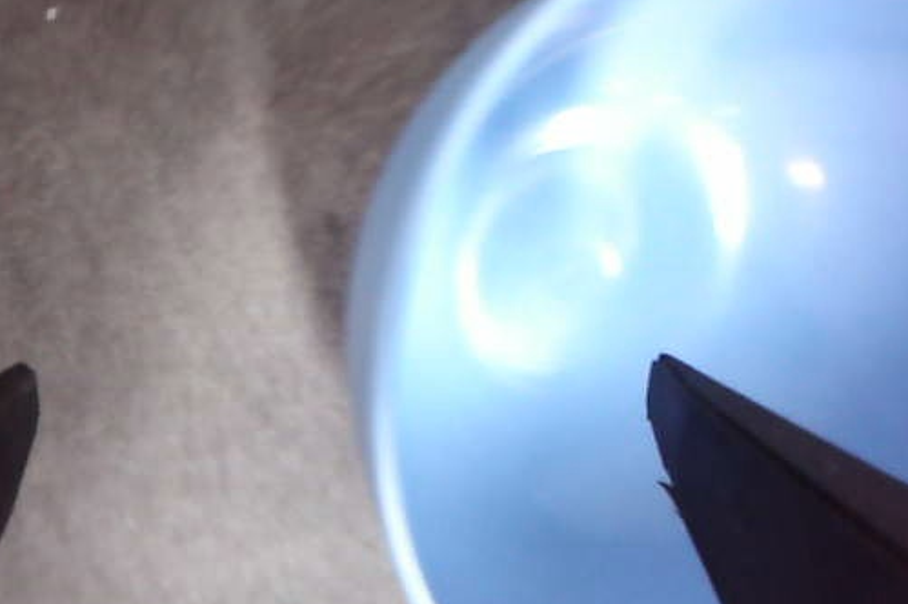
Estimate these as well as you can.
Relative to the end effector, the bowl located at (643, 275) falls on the right.
